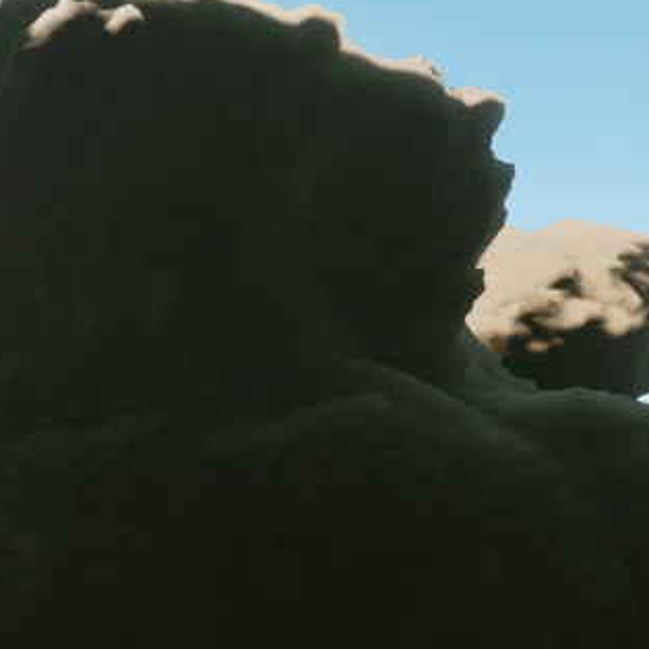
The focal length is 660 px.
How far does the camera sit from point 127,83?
27134mm

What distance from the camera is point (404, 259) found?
121 feet

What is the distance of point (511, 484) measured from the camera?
86.9ft

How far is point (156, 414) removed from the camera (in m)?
28.9

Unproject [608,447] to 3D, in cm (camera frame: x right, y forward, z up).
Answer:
(1121, 2877, -487)

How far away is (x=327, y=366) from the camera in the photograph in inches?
1266

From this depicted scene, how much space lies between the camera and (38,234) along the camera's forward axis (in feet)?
96.0

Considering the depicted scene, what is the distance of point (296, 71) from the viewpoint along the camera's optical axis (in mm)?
33263

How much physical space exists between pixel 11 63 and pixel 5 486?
762 inches

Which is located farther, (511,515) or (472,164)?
(472,164)

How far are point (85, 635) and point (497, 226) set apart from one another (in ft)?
115

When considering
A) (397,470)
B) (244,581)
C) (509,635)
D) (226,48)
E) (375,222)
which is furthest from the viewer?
(375,222)

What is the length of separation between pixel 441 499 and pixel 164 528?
10847 mm

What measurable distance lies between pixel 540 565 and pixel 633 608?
2.80 meters

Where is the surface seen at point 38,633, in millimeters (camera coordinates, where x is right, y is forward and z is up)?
(-9476, 21053, -10151)

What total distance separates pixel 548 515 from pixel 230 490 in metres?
11.9

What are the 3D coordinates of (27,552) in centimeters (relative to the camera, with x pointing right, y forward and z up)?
(-1059, 2257, -809)

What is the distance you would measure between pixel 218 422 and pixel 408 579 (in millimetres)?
10235

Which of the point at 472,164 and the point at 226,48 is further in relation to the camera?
the point at 472,164

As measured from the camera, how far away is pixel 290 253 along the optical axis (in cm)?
3349

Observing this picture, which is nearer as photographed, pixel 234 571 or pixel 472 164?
pixel 234 571

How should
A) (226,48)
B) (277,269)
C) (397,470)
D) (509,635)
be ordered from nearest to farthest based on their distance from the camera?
(509,635), (397,470), (226,48), (277,269)

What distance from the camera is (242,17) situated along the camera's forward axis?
3106 centimetres
